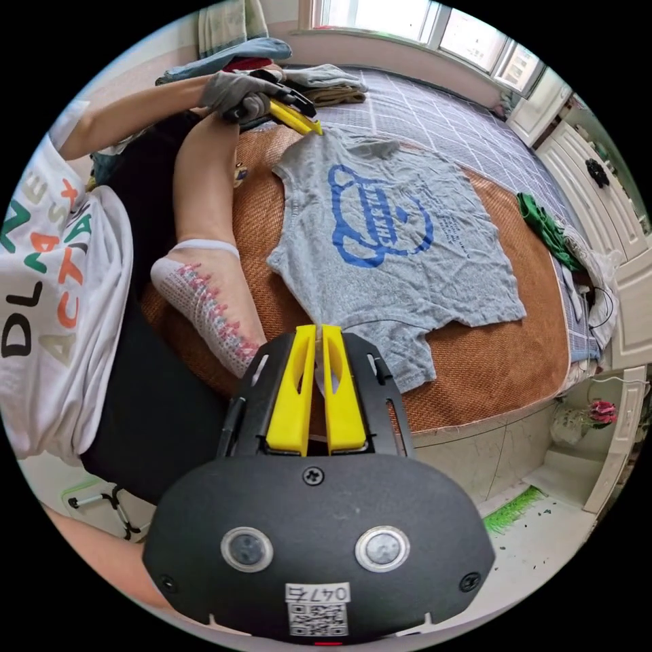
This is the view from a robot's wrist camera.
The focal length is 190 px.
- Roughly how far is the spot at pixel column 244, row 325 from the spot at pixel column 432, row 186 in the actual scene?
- 57 cm
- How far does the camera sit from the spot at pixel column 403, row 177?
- 38 cm
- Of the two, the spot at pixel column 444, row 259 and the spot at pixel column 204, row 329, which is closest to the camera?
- The spot at pixel column 204, row 329
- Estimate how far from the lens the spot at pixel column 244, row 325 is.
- 22 cm
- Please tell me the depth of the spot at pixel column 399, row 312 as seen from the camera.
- 31 cm
